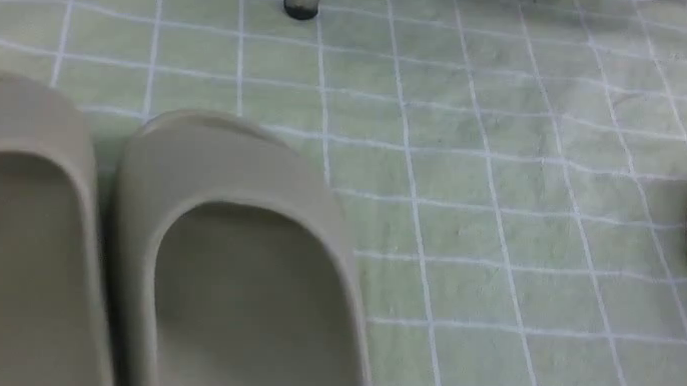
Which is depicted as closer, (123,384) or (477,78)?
(123,384)

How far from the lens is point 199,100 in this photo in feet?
1.649

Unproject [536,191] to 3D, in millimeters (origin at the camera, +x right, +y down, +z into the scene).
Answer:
(109, -1, 511)

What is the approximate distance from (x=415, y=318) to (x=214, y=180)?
0.129 metres

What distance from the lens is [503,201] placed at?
1.638 ft

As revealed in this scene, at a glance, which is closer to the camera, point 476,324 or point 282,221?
point 282,221

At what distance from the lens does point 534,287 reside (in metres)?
0.462

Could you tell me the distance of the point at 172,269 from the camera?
39.5cm

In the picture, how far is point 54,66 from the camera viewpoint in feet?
1.624

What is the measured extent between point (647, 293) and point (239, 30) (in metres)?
0.280

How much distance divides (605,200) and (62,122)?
302 millimetres

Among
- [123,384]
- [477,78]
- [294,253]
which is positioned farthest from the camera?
[477,78]

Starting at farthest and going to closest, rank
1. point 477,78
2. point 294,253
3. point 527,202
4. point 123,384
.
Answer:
point 477,78, point 527,202, point 294,253, point 123,384

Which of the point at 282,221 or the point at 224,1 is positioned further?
the point at 224,1

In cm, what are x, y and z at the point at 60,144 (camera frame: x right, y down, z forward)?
(-11.0, -1.9, 35.9)

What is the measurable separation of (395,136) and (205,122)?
113mm

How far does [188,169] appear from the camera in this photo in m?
0.366

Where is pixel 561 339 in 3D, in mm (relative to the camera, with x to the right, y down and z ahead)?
(108, 73, 442)

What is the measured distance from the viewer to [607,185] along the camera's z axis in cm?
52.7

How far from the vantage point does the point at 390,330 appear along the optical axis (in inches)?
16.63

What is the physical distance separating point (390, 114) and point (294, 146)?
2.65 inches

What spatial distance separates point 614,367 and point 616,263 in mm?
69

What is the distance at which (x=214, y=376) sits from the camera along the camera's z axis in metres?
0.364
